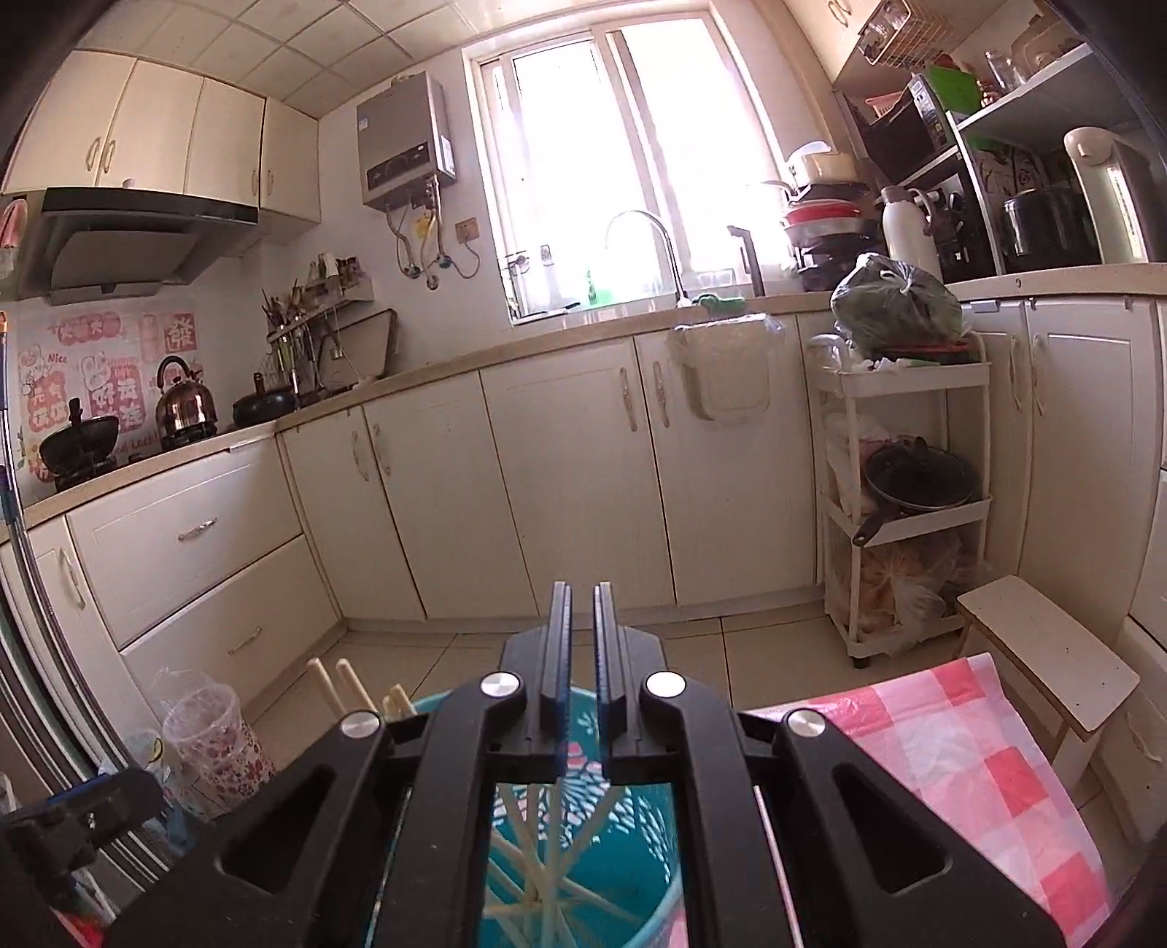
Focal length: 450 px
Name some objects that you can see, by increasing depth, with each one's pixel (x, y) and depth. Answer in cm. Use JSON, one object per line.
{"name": "green plastic bag", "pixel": [884, 302], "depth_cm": 59.5}
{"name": "white rolling cart", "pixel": [834, 376], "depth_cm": 70.0}
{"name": "white thermos jug", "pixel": [907, 231], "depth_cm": 74.6}
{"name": "black frying pan", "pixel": [910, 475], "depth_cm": 77.2}
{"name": "gray water heater", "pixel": [403, 140], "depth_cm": 119.5}
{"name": "black wok", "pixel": [262, 405], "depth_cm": 123.8}

